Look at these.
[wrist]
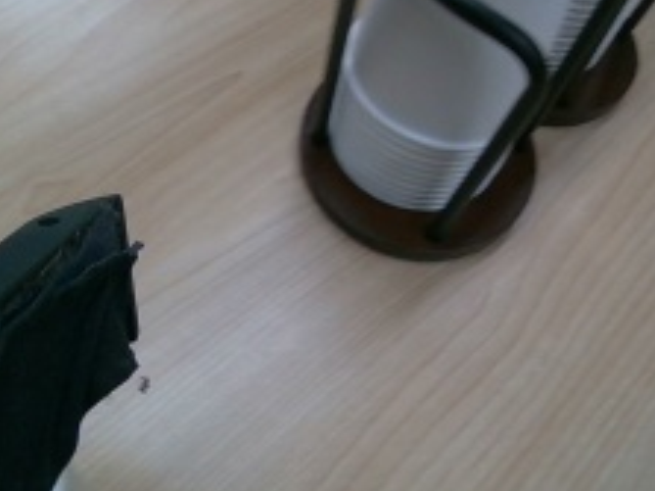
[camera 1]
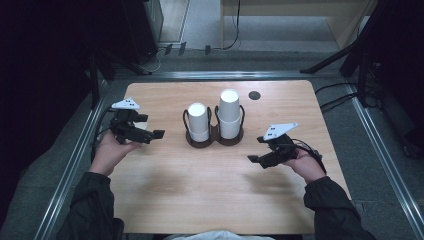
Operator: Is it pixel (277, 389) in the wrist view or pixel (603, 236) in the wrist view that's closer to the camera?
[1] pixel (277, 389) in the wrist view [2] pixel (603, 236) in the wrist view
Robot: 1
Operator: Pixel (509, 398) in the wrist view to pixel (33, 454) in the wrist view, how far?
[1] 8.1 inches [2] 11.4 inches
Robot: 1
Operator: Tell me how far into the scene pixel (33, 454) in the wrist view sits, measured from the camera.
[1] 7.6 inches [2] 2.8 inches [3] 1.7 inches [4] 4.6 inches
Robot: 2
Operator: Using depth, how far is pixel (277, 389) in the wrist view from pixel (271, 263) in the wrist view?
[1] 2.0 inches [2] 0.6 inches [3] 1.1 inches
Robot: 1
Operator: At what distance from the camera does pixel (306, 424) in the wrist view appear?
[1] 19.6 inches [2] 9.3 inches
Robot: 2
